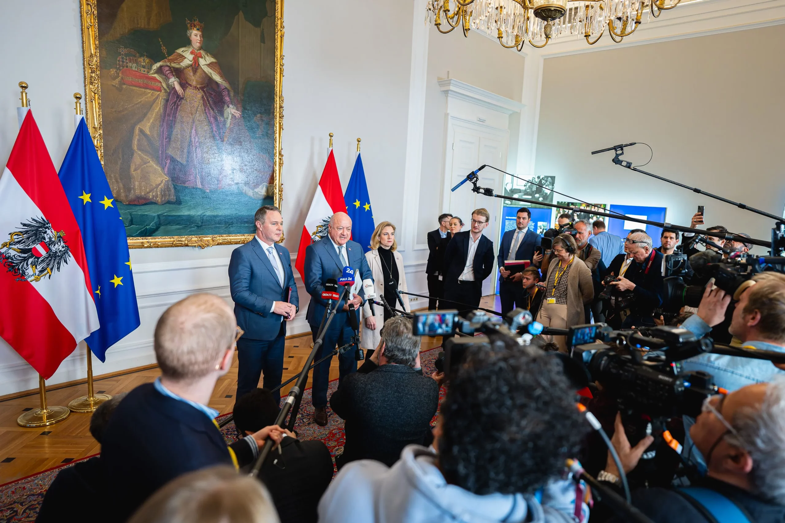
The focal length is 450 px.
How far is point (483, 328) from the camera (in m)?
1.134
